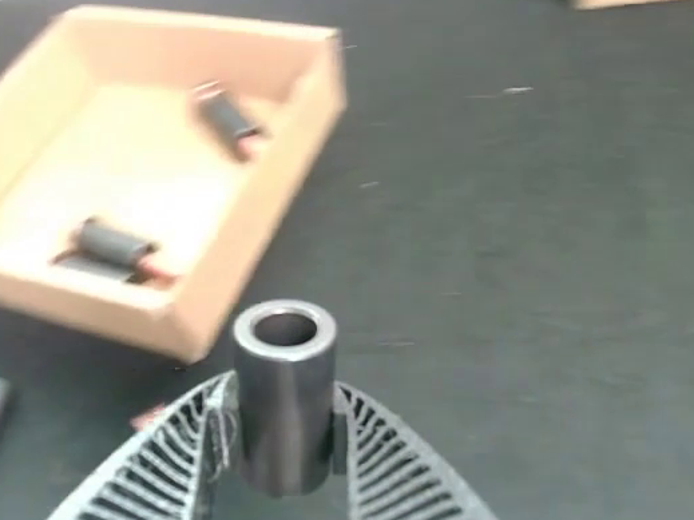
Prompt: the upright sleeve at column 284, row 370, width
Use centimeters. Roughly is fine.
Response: ~2cm.

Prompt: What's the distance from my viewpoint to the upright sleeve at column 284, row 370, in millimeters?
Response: ~109mm.

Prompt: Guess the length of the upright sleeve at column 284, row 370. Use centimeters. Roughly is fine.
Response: ~4cm.

